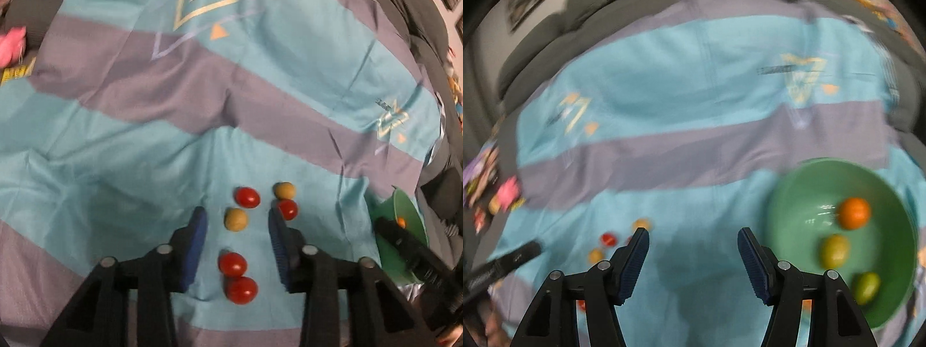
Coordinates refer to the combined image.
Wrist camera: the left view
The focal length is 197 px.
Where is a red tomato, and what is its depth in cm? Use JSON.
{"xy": [287, 209], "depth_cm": 23.5}
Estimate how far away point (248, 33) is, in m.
0.298
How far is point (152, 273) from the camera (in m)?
0.060
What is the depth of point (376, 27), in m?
0.285
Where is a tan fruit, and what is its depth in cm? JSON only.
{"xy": [235, 218], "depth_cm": 19.9}
